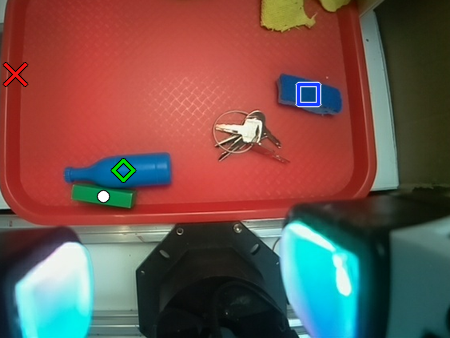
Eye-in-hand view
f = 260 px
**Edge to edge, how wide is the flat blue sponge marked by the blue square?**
approx. 3.2 centimetres

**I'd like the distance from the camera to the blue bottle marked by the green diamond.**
approx. 25.3 centimetres

